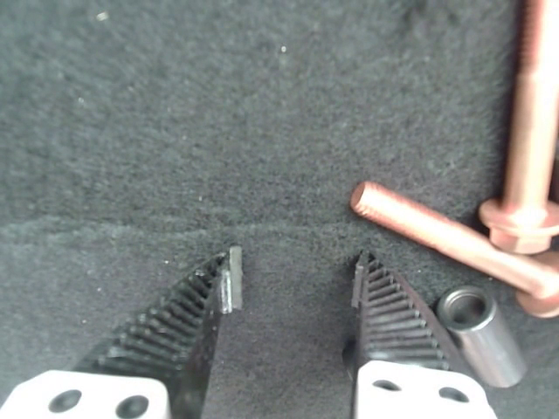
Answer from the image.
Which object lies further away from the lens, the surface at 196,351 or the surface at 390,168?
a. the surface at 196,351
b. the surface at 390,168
b
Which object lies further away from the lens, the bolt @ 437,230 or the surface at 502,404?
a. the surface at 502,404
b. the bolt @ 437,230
a
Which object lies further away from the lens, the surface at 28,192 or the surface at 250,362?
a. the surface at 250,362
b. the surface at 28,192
a
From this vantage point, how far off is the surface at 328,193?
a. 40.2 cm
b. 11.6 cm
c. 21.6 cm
b
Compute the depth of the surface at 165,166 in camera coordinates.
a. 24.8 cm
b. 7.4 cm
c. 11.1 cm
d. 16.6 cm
c
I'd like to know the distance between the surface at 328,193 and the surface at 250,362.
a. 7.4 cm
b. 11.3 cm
a
